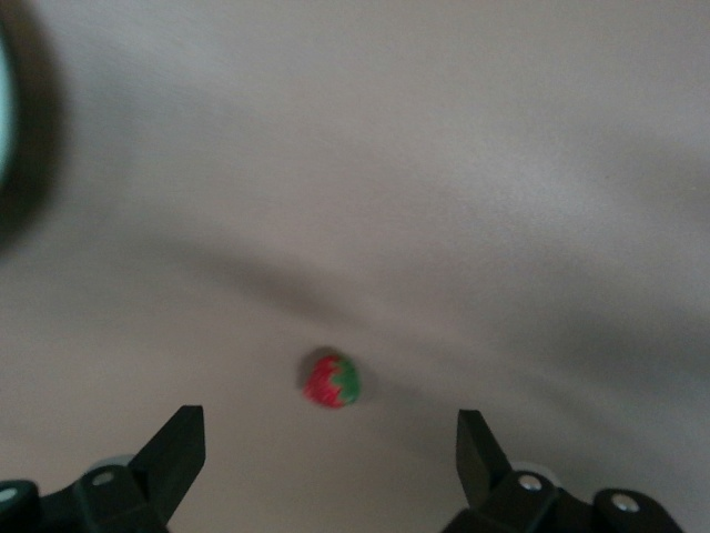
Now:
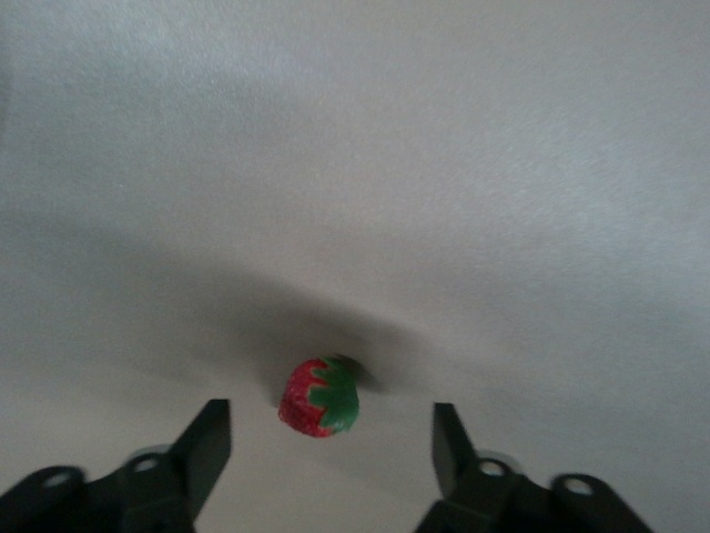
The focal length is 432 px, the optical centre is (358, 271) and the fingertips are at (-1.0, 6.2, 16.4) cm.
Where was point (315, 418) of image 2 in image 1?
[331, 396]
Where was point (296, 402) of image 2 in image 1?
[318, 388]
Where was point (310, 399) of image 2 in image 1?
[327, 385]
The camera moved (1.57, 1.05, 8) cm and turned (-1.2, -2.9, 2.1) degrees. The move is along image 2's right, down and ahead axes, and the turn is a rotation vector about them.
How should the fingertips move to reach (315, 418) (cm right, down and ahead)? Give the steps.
Match in image 1: (331, 396)
Lens distortion: small
With the camera's turn undone = (331, 396) rotated by (1.2, 2.9, -2.1) degrees = (357, 387)
Disparity in x = 357 − 315 = 42 px
Pixels from centre = 357 − 358 = -1 px
Depth = (focal length × move right − pixels from centre × move ahead) / disparity = (432 × 1.57 − (-1) × 8) / 42 = (678.24 − (-8)) / 42 = 686.24 / 42 = 16.3 cm
Right of the camera = (x − centre x) × depth / focal length = (315 − 358) × 16.3 / 432 = -1.6 cm
Down from the camera = (y − centre y) × depth / focal length = (418 − 271) × 16.3 / 432 = 5.5 cm
Offset = (right, down, depth) − fingertips = (-1.6, 5.5, 16.3) − (-1.0, 6.2, 16.4) = (-0.6, -0.7, -0.1) cm
Between the fingers? yes
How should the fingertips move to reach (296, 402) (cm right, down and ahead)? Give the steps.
Match in image 1: (318, 388)
Lens distortion: small
With the camera's turn undone = (318, 388) rotated by (1.2, 2.9, -2.1) degrees = (344, 379)
Disparity in x = 344 − 296 = 48 px
Pixels from centre = 344 − 358 = -14 px
Depth = (focal length × move right − pixels from centre × move ahead) / disparity = (432 × 1.57 − (-14) × 8) / 48 = (678.24 − (-112)) / 48 = 790.24 / 48 = 16.5 cm
Right of the camera = (x − centre x) × depth / focal length = (296 − 358) × 16.5 / 432 = -2.4 cm
Down from the camera = (y − centre y) × depth / focal length = (402 − 271) × 16.5 / 432 = 5.0 cm
Offset = (right, down, depth) − fingertips = (-2.4, 5.0, 16.5) − (-1.0, 6.2, 16.4) = (-1.4, -1.2, 0.1) cm
Between the fingers? maybe
